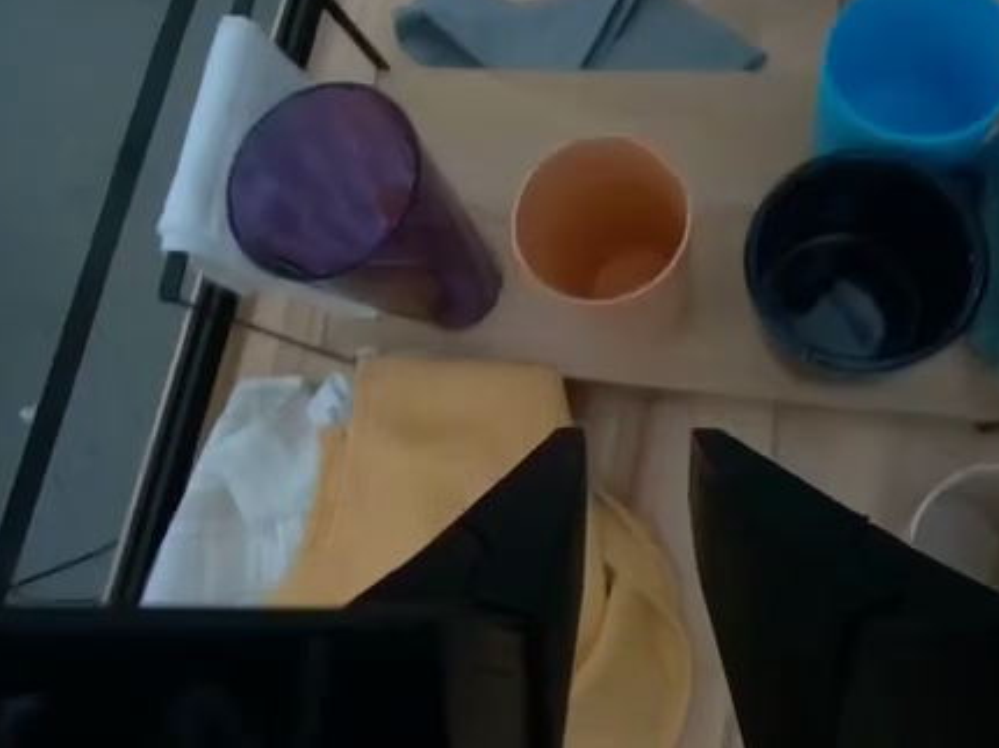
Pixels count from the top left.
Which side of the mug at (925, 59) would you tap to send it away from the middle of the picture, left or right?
left
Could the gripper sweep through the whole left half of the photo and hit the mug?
no
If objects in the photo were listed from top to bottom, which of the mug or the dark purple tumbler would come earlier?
the mug
